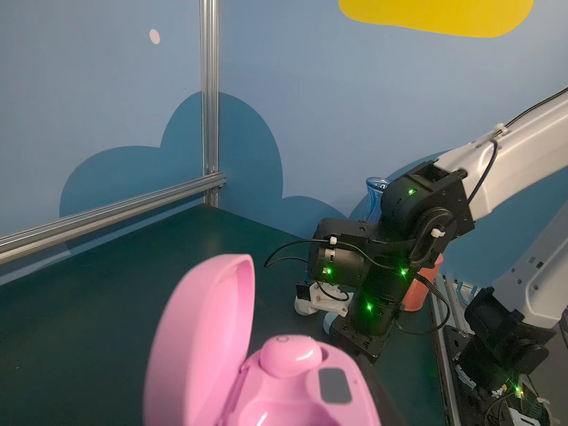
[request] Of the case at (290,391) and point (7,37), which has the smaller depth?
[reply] The case at (290,391) is closest.
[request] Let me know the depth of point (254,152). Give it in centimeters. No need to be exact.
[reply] Maybe 74 centimeters.
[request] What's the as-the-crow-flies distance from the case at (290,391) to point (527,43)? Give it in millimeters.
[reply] The distance is about 686 millimeters.
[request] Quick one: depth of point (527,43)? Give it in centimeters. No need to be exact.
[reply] Its depth is about 46 centimeters.
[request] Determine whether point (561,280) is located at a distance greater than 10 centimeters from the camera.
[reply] Yes.
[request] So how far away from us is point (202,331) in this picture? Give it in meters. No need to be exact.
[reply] Looks like 0.08 meters.
